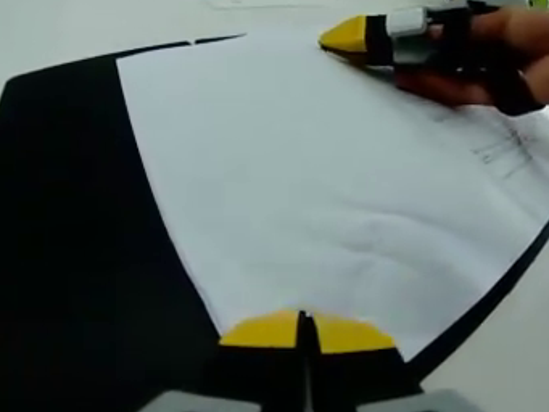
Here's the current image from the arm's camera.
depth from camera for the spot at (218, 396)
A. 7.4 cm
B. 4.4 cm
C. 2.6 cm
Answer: A
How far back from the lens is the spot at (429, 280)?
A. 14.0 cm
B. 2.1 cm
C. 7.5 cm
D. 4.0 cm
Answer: A
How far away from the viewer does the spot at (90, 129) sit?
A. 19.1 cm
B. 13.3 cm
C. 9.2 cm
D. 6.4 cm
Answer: A
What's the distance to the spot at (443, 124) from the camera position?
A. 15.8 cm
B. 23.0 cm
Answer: B
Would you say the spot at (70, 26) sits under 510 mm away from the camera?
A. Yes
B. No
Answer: A
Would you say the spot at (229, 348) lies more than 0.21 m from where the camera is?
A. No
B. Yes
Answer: A
